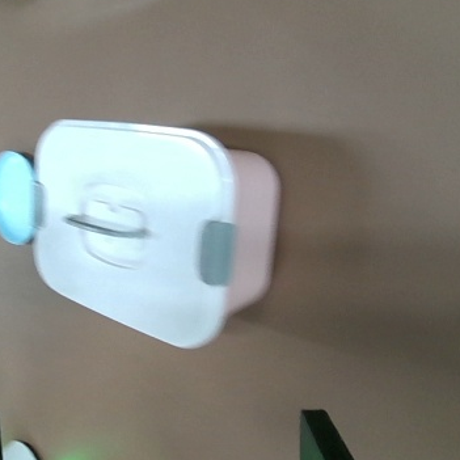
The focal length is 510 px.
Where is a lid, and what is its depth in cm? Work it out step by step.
Pixel: (11, 182)
Opposite edges: (11, 151), (11, 243)
Span in the image = 243 - 151 = 92 px
Actual span ≈ 18.5 cm
Depth = focal length · actual span / span in the image = 510 · 18.5 / 92 = 102.6 cm
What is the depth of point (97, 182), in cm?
61.9
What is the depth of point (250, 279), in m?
0.593
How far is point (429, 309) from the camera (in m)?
0.527
